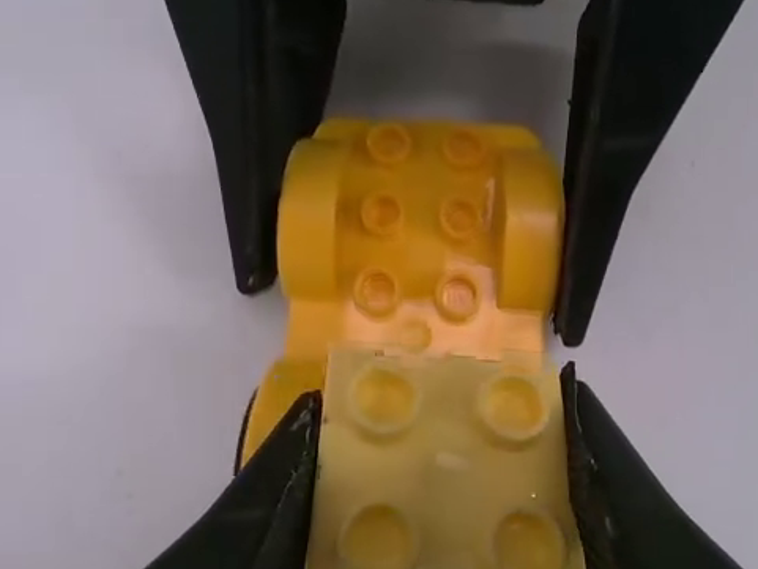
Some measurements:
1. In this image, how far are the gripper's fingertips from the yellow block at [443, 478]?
roughly 1.6 centimetres
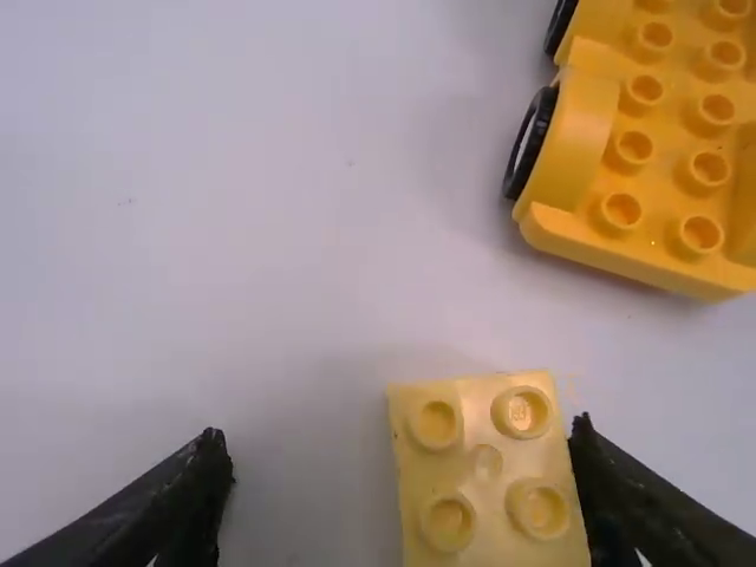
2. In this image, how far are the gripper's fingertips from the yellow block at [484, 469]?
roughly 2.2 centimetres
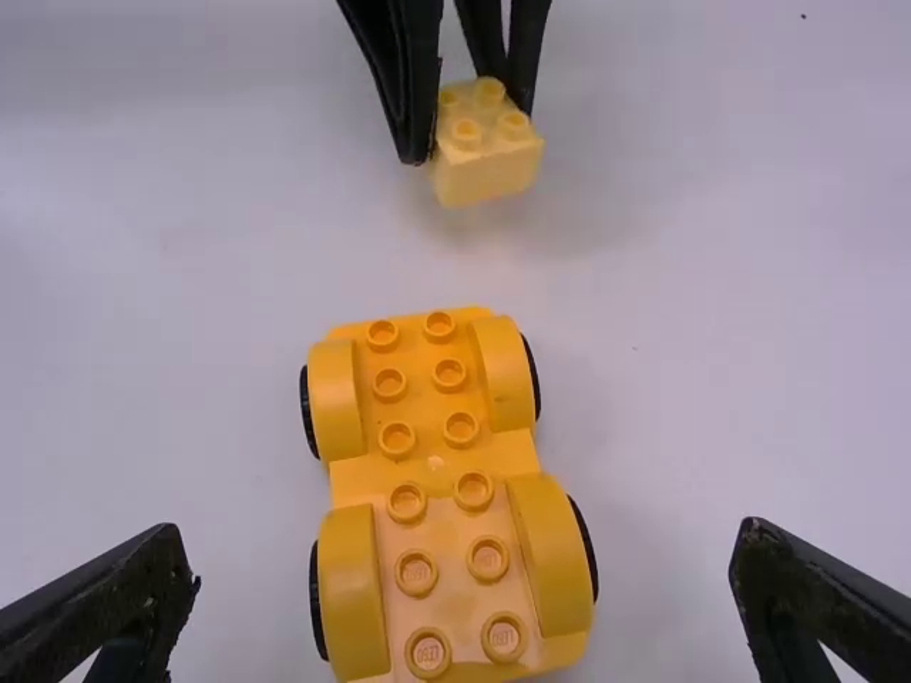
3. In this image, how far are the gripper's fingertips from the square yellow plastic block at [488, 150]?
roughly 12.1 centimetres
